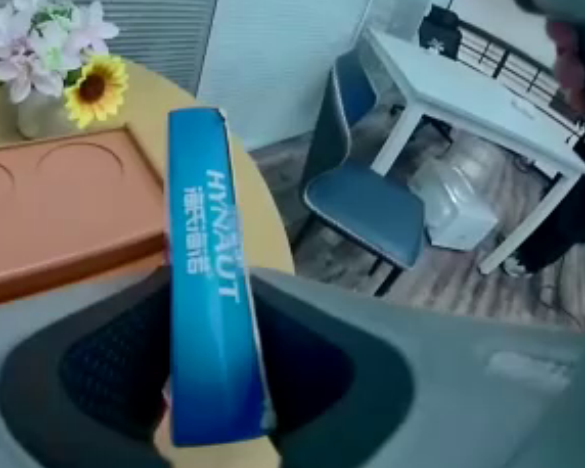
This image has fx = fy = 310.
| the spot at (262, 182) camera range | 43 cm |
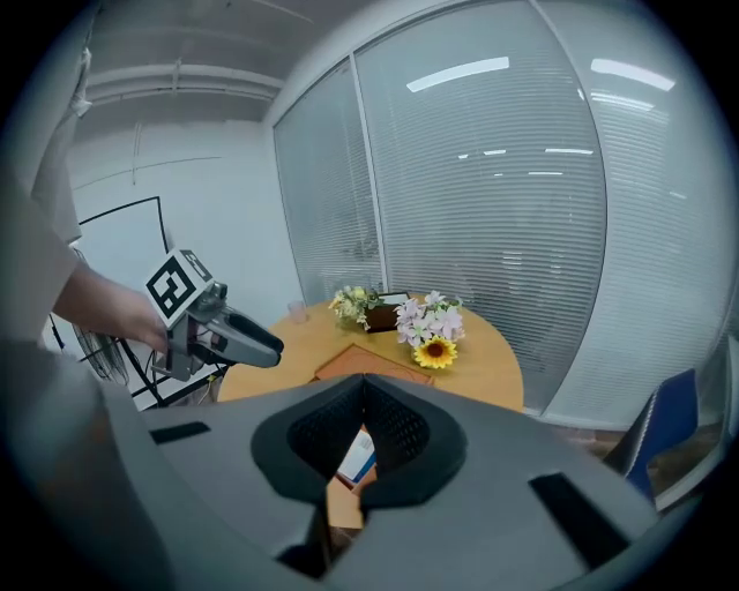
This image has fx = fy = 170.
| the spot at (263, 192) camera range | 149 cm |
